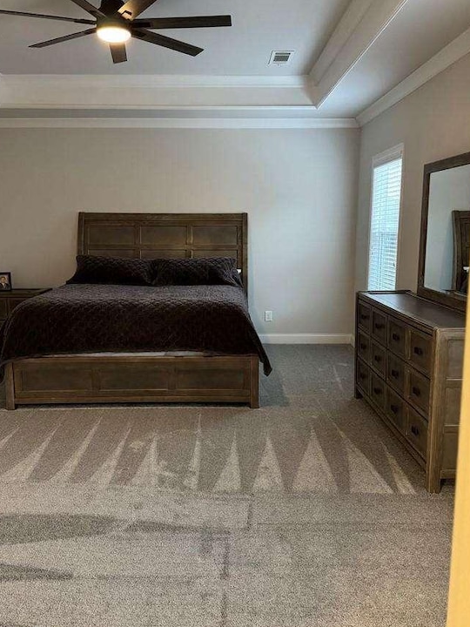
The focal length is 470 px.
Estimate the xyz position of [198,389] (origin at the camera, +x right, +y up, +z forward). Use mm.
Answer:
(-279, -583, 3609)

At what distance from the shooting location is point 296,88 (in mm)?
4585

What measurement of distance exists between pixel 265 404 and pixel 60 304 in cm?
177

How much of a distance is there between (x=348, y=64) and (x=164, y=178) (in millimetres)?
2465

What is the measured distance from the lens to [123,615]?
5.66ft

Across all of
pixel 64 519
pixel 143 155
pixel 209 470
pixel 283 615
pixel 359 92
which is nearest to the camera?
pixel 283 615

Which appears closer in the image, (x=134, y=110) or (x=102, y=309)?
(x=102, y=309)

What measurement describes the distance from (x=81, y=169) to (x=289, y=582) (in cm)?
469

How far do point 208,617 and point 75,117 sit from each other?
4.91 metres

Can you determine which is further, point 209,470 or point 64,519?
point 209,470

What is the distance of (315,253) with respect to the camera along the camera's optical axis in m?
5.42

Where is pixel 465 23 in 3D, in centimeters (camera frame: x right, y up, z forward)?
(136, 171, 275)

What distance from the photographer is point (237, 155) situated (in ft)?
17.1

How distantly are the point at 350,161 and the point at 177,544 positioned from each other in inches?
175

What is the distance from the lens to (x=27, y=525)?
2222mm

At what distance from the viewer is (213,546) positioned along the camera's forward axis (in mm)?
2092

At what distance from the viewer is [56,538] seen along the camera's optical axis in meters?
2.13

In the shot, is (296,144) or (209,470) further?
(296,144)

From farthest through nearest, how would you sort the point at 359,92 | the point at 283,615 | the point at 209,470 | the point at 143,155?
the point at 143,155 > the point at 359,92 > the point at 209,470 > the point at 283,615

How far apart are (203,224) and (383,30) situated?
2.85m

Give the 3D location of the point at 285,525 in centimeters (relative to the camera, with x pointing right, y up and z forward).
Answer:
(23, -100, 224)

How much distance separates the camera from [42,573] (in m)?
1.92

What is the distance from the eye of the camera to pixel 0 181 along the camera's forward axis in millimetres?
5207
